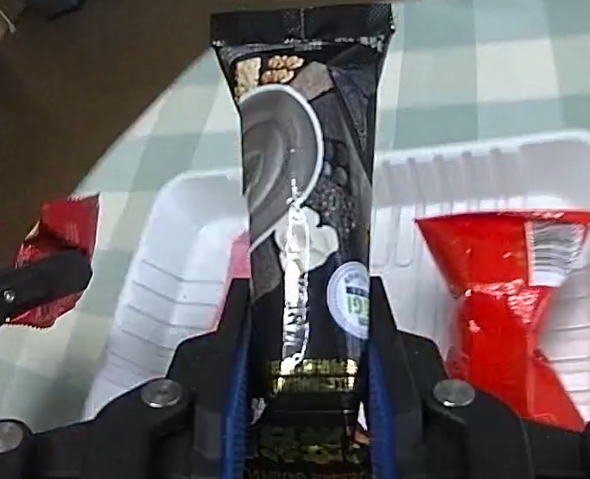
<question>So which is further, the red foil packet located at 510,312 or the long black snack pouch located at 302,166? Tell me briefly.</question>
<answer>The red foil packet is the more distant one.</answer>
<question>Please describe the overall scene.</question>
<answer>A gripper with black and blue fingers holds a long, dark printed packet upright in the centre of the view. Behind it, a white plastic tray rests on a table covered with a green and white checked cloth. A shiny red packet is on the right, and a smaller red wrapped item is beside a black gripper part on the left.</answer>
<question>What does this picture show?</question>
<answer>The picture shows a gripper holding a black printed packet in front of a white tray on a checked tablecloth, with red packaged items on either side.</answer>
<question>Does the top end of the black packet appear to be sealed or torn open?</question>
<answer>The top end of the black packet appears to be sealed.</answer>
